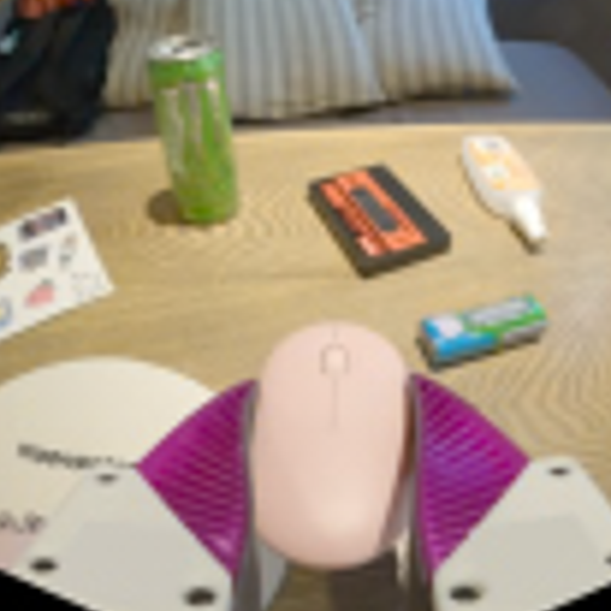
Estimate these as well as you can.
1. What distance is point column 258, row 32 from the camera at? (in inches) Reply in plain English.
Point column 258, row 32 has a depth from the camera of 41.2 inches.
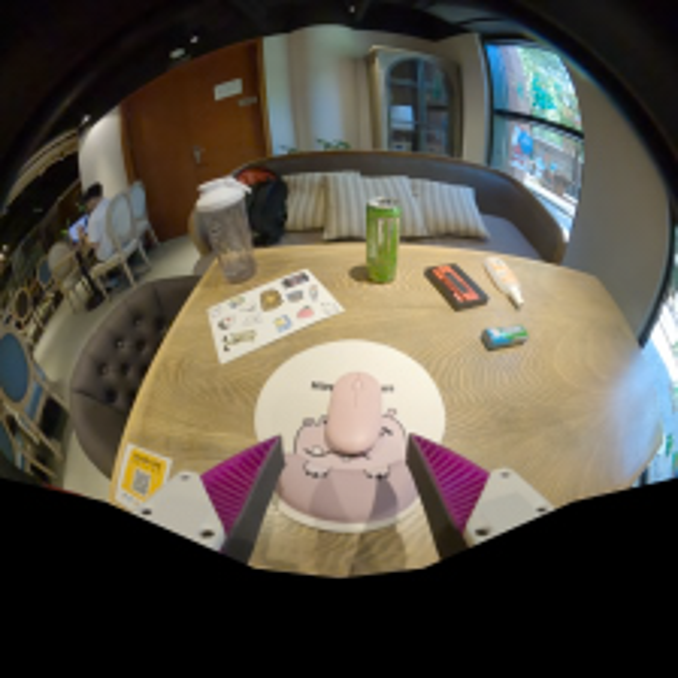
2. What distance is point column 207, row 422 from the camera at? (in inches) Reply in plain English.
Point column 207, row 422 has a depth from the camera of 11.9 inches.
